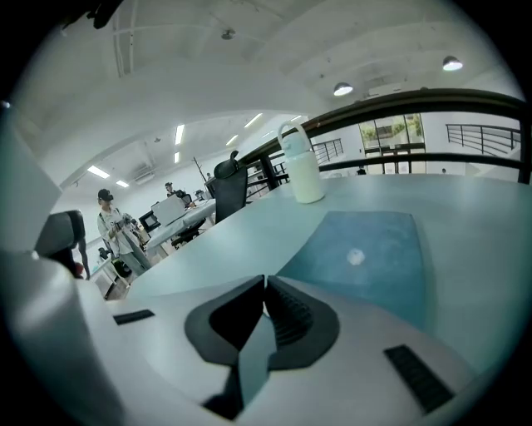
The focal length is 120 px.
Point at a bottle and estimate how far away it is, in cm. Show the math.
Pixel: (302, 163)
Opposite edges: (286, 165), (315, 157)
Size in the image = sqrt((315 - 286)**2 + (165 - 157)**2) = 30 px
True size ~ 7.5 cm
Distance = focal length * true size / size in the image = 120 * 7.5 / 30 = 30.0 cm
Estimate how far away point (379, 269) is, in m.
0.096
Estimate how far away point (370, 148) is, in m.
4.521
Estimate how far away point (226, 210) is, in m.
0.929
